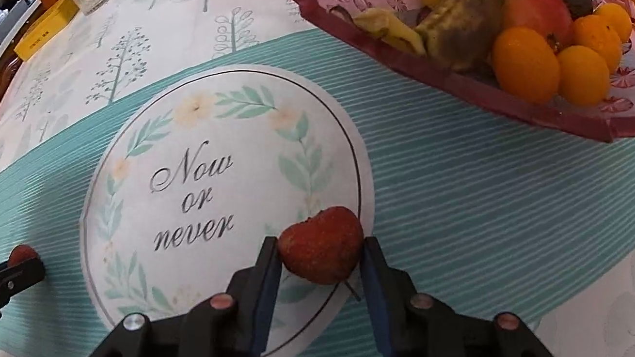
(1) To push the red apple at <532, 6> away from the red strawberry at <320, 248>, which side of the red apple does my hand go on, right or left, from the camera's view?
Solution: Left.
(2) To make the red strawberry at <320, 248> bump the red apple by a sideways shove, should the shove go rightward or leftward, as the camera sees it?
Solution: Rightward.
